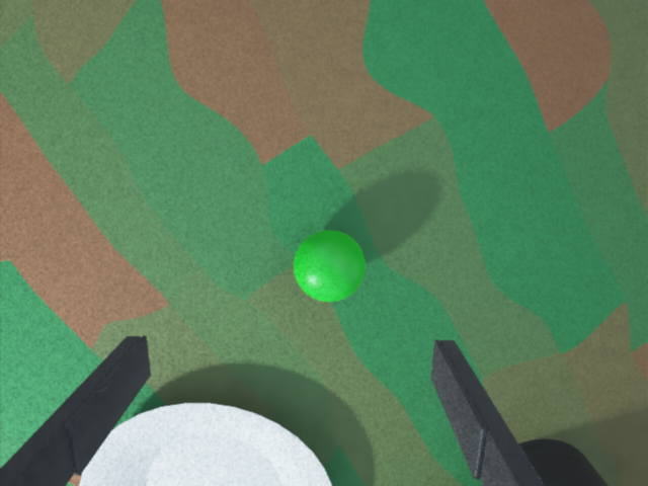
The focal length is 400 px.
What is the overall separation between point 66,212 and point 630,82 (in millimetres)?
324

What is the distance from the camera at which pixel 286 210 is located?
0.771 feet

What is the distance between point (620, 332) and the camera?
0.256 metres

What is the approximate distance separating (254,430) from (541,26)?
11.36 inches

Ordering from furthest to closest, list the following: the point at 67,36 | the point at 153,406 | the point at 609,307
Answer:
the point at 153,406, the point at 609,307, the point at 67,36

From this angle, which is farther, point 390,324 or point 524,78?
point 390,324

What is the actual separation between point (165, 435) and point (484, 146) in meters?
0.272

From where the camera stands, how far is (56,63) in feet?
0.701

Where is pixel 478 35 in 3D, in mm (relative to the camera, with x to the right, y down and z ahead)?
(81, -108, 210)

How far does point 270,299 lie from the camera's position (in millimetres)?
250

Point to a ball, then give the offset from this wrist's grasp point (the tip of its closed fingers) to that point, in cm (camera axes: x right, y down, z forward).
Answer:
(329,265), offset (1.4, -2.7, 6.8)

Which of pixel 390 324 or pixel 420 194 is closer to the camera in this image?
pixel 420 194

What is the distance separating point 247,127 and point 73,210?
11.5 cm

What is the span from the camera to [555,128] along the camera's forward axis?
222 millimetres

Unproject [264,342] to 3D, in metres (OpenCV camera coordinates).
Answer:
(-0.038, 0.064, 0.259)

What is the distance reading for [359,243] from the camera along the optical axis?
0.241 meters

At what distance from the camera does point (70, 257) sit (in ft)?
0.798

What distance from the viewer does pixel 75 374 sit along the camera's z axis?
26.5 cm
